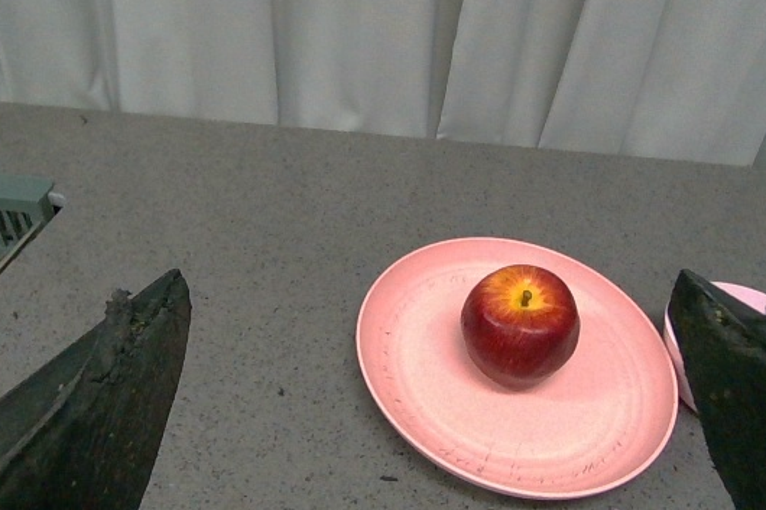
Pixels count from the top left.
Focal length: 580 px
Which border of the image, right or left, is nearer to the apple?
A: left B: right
B
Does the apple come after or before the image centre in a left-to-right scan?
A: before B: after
B
